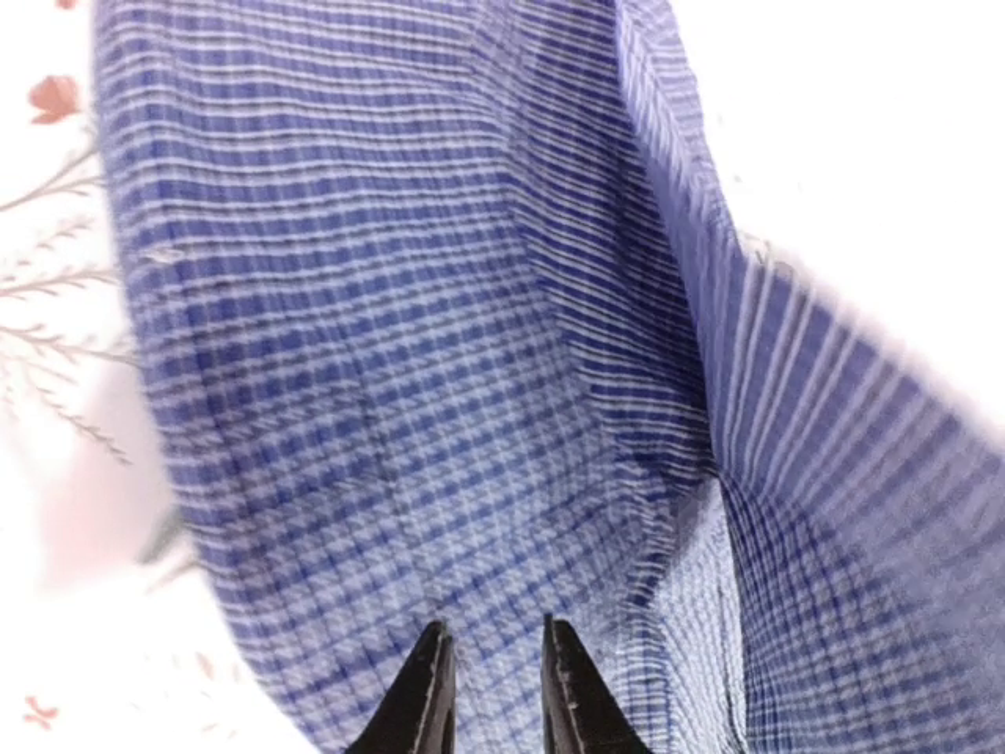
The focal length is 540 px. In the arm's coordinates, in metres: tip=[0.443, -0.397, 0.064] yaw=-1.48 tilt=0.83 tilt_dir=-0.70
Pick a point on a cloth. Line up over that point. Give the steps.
Cloth: pixel (479, 377)
Spot straight below the gripper: (382, 578)
Offset right in the image ≈ 0.030 m
Offset up in the image ≈ 0.055 m
Image right, in the arm's axes = (cos(yaw), sin(yaw)) = (cos(-1.48), sin(-1.48)) = (0.091, -0.996)
Image up, in the arm's axes = (-sin(yaw), cos(yaw)) = (0.996, 0.091)
Move = offset right × image right + offset up × image up = 0.030 × (0.091, -0.996) + 0.055 × (0.996, 0.091) = (0.058, -0.025) m
Target = tip + move = (0.443, -0.397) + (0.058, -0.025) = (0.501, -0.422) m
Length of the move = √(0.058² + (-0.025)²) = 0.063 m
Lined up to begin with (within 0.02 m)? 0.063 ≥ 0.02, so no
